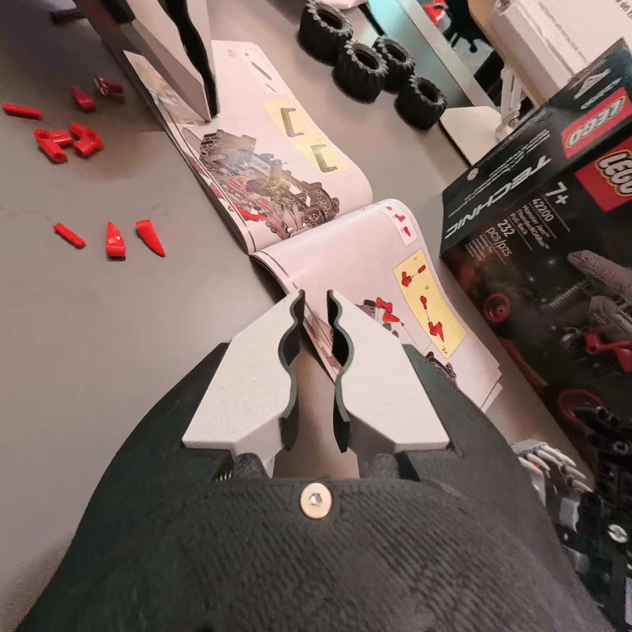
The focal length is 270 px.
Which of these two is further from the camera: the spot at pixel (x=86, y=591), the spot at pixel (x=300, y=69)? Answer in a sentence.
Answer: I'd go with the spot at pixel (x=300, y=69).
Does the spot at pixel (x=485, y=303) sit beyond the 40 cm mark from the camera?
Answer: No
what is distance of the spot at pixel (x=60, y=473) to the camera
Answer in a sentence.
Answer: The spot at pixel (x=60, y=473) sits about 11.2 cm away.
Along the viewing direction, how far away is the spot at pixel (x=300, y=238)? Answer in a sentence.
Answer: The camera is 18.4 cm from the spot at pixel (x=300, y=238).
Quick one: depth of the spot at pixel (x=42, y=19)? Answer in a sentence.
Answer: I'd say 18.0 cm.
